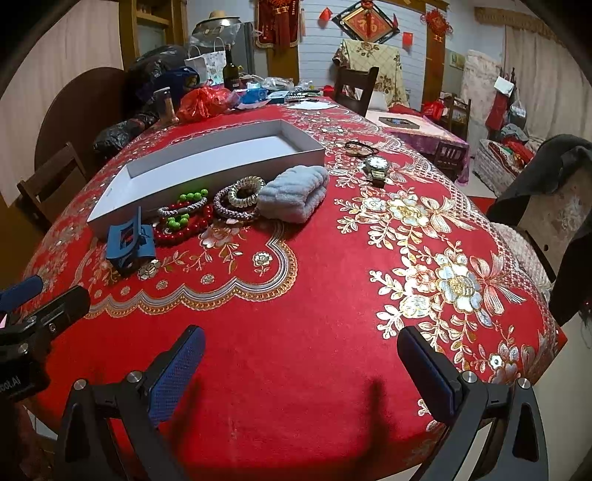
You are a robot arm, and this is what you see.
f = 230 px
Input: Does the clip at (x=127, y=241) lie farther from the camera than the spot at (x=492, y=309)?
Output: yes
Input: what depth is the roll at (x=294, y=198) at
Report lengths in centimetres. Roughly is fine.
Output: 19 centimetres
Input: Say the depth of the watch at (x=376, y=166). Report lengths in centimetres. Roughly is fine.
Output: 28 centimetres
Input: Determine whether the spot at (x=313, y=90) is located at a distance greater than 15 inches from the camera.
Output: yes
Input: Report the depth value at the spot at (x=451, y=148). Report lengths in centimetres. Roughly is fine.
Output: 126 centimetres
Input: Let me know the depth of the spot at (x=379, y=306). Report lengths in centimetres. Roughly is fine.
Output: 15 centimetres
